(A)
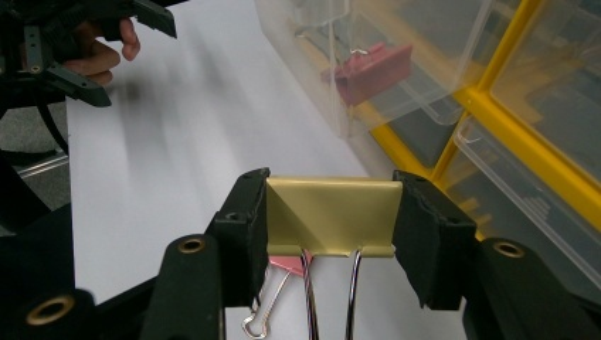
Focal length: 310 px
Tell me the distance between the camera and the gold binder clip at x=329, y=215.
about 83mm
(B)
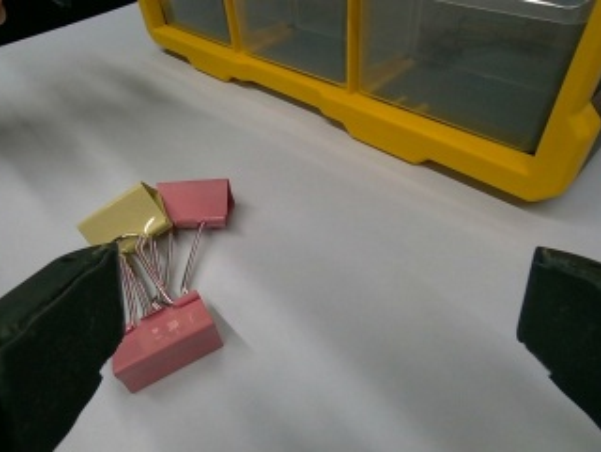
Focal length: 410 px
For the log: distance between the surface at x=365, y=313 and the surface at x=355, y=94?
about 150mm
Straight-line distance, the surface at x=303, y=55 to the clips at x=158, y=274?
about 181mm
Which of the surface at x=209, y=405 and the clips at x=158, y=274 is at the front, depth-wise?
the surface at x=209, y=405
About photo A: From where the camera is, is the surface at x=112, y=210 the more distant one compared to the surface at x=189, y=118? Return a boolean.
false
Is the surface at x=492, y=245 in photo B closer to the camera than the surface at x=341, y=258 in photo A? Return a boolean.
true
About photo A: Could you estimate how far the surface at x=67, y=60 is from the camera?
about 282mm
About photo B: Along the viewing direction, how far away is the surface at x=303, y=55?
about 285mm
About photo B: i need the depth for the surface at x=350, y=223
about 220mm
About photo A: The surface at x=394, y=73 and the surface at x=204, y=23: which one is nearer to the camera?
the surface at x=394, y=73
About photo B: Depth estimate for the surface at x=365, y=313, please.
about 181mm
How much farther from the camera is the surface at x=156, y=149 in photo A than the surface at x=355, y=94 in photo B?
55mm
